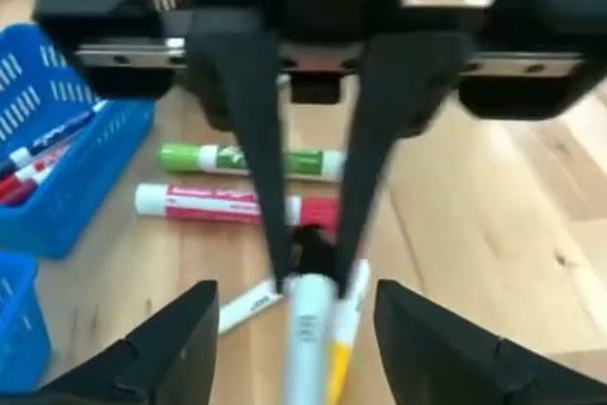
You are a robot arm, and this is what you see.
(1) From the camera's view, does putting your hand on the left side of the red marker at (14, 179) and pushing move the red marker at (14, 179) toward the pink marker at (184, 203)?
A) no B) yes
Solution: B)
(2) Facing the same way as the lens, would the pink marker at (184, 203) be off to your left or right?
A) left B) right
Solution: A)
